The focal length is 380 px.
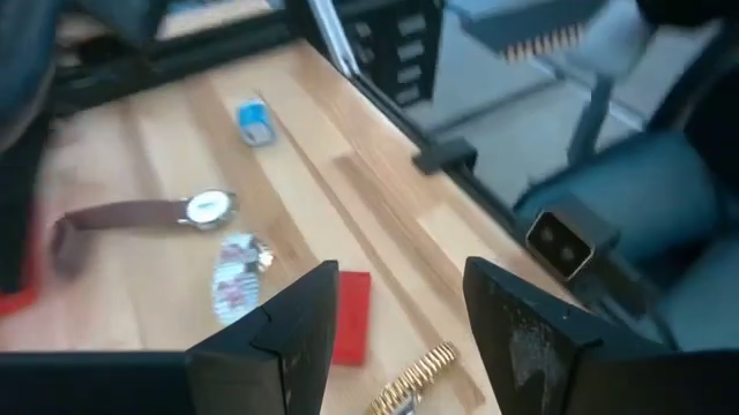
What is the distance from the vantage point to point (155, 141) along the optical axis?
0.385 m

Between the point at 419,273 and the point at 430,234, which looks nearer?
the point at 419,273

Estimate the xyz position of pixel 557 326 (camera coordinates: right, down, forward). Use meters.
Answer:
(0.032, 0.020, 0.065)

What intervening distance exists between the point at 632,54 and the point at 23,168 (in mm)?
724

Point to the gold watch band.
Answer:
[415, 387]

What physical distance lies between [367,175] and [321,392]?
0.894ft

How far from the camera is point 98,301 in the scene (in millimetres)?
274

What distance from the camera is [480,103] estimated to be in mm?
1799

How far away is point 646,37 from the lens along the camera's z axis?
563 millimetres

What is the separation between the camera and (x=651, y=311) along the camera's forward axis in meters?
0.237

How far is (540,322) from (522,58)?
2.307 meters

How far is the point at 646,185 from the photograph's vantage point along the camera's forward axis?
0.610 meters

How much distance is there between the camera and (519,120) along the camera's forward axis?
172.0 centimetres

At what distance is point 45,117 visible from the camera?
154mm

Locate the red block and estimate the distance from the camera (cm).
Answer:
[352,314], 24.7 cm

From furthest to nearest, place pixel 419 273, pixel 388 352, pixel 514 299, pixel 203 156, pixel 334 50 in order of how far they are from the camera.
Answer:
1. pixel 334 50
2. pixel 203 156
3. pixel 419 273
4. pixel 388 352
5. pixel 514 299

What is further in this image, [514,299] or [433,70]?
[433,70]

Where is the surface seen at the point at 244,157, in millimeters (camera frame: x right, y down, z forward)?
(-125, -53, 367)

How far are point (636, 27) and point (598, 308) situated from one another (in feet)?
1.687
